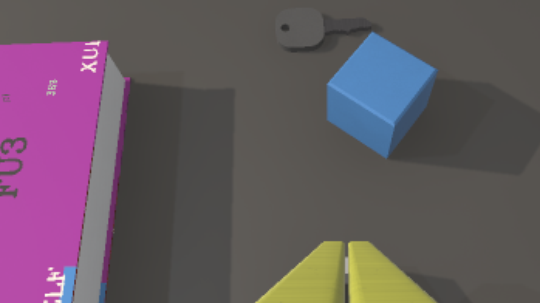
Question: Is the cube at column 379, row 93 leftwards compared to the claw?
Answer: no

Question: How far in front of the tool tip does the key at column 311, row 28 sit along the gripper's axis, ignoring sideways offset? Roughly is fine.
Answer: approximately 12 centimeters

Question: What is the projected distance from the fingertips to the cube at column 379, row 93 along the approach direction? Roughly is fine.
Answer: approximately 7 centimeters

Question: How far forward along the approach axis does the spot at column 107, row 102 sit relative to the gripper's fingertips? Roughly is fine.
Answer: approximately 8 centimeters

